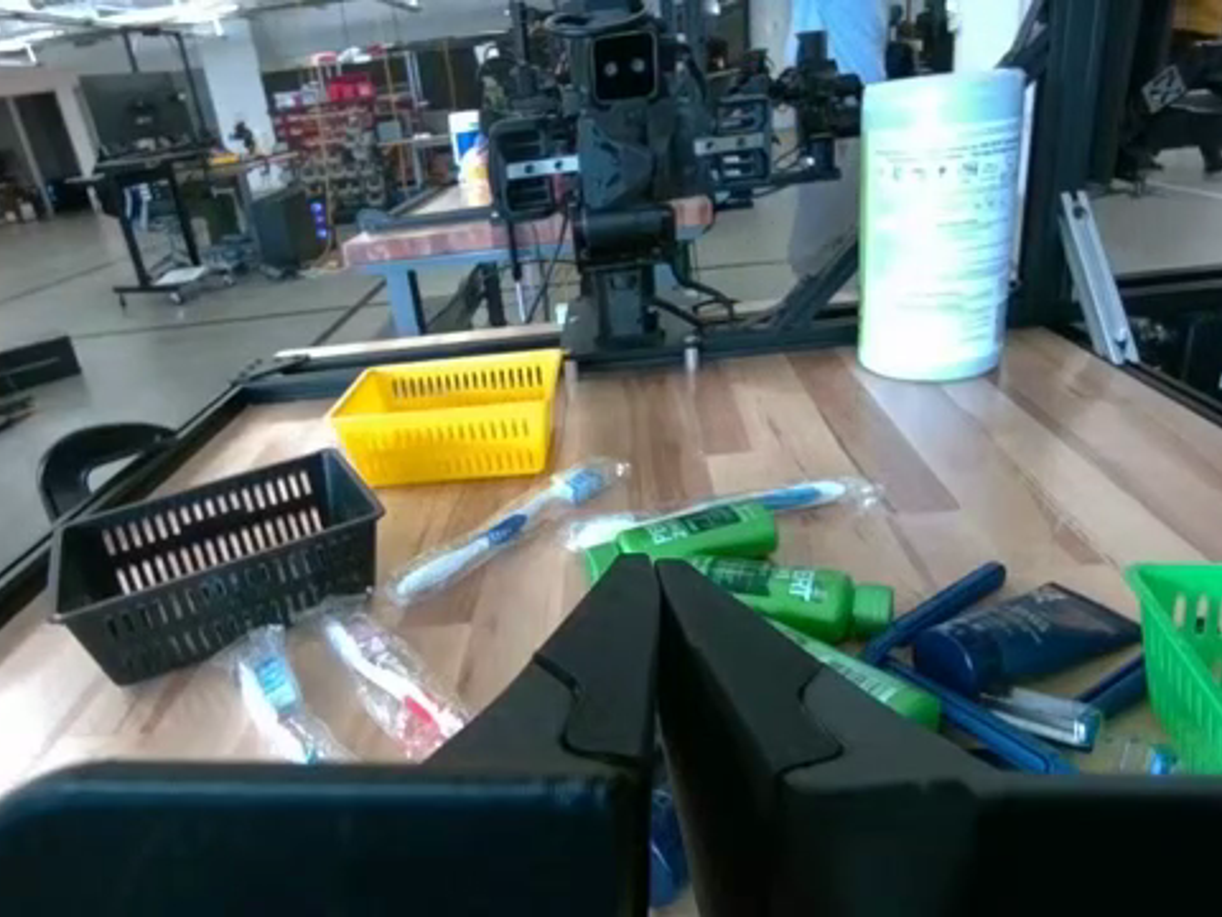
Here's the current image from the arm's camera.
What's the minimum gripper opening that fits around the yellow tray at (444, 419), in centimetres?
14.8 cm
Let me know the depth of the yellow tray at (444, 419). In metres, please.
0.562 m
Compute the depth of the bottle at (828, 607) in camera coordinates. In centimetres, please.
35.4 cm
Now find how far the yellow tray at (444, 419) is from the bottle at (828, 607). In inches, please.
11.9 in
